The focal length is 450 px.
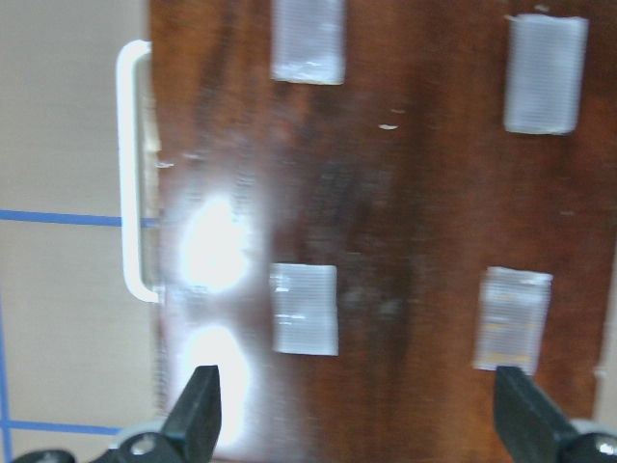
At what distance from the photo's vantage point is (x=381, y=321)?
25.1cm

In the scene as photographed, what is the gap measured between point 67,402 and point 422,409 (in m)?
0.408

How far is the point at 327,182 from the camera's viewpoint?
23.9cm

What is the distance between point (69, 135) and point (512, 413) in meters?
0.456

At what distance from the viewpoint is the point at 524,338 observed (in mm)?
252

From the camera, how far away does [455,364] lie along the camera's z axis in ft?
0.837

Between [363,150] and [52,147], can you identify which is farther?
[52,147]

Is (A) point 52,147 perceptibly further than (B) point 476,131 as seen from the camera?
Yes

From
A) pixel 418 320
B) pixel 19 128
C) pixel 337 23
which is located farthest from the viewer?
pixel 19 128

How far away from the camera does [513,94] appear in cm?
23.1

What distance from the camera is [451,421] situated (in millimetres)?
261

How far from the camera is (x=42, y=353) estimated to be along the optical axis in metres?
0.477

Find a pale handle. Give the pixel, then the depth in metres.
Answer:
(136, 174), 0.328 metres

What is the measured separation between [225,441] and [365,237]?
14.5 cm

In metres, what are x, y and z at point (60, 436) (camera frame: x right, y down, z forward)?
(-0.277, 0.225, 0.492)

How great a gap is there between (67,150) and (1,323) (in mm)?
200

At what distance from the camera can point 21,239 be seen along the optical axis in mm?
459

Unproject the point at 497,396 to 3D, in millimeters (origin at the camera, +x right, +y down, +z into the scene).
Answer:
(60, 53, 144)
